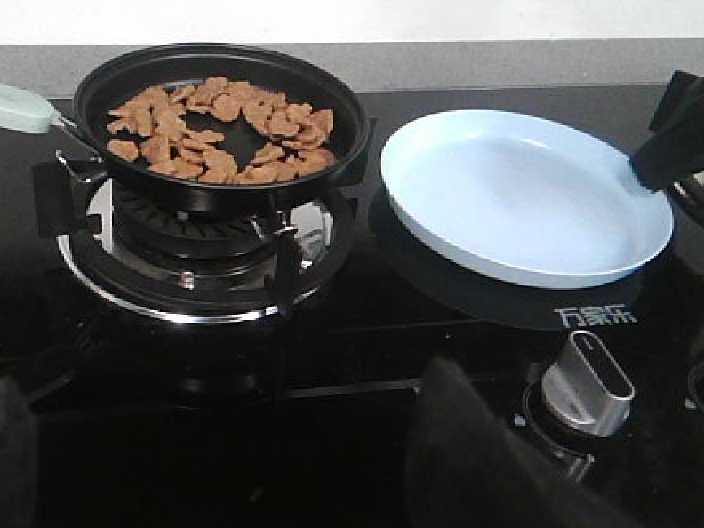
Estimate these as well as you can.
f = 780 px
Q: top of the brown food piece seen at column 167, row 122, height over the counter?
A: 7.7 cm
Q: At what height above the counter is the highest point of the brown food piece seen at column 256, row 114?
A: 7.2 cm
